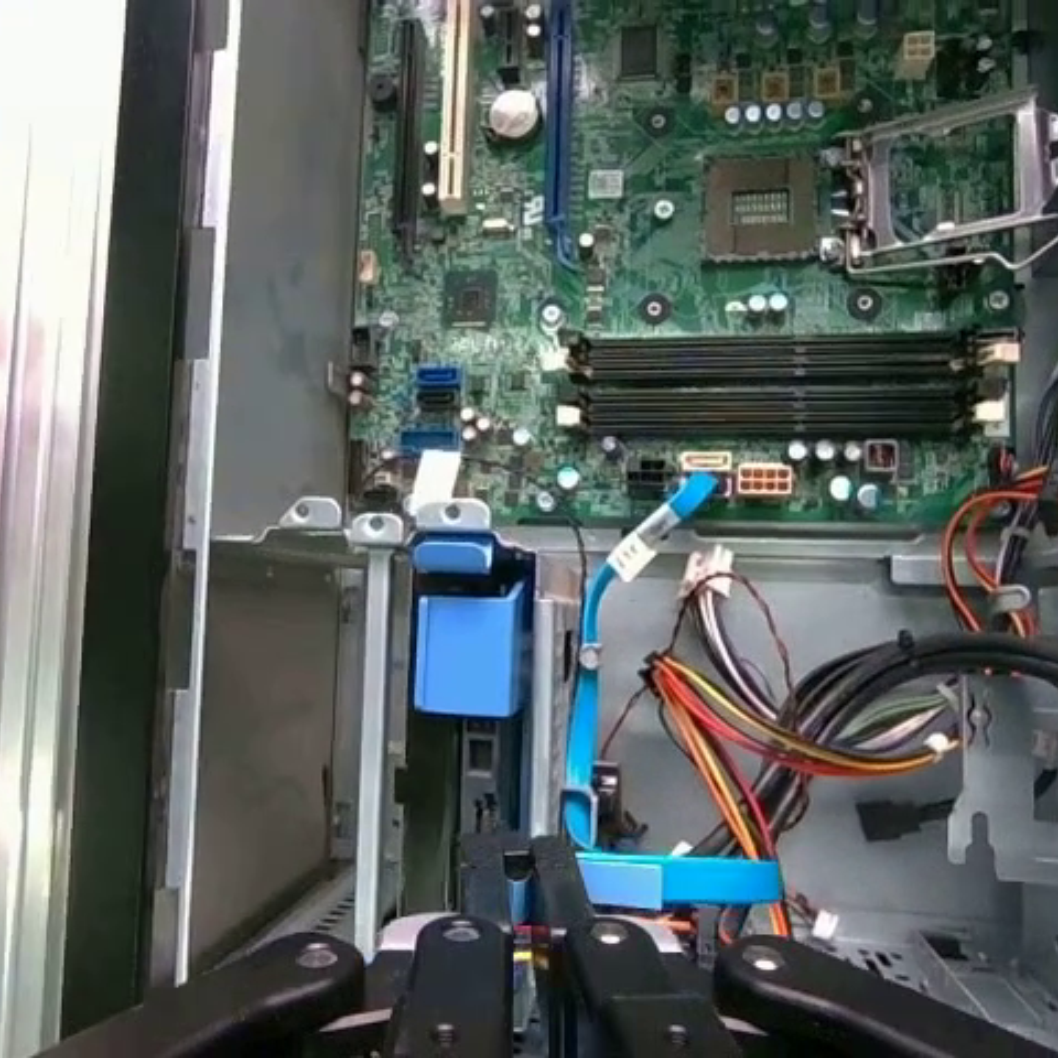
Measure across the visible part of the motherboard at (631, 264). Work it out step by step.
Real size ≈ 23.6 cm
Edges: (360, 264), (999, 264)
Size in the image = 999 − 360 = 639 px
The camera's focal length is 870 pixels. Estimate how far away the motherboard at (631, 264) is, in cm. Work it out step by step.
Depth = focal length × real size / size in the image = 870 × 23.6 / 639 = 32.1 cm
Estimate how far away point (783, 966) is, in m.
0.102
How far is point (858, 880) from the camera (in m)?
0.317
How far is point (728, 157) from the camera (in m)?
0.330
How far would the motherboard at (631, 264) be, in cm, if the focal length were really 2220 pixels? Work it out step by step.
Depth = focal length × real size / size in the image = 2220 × 23.6 / 639 = 82.0 cm
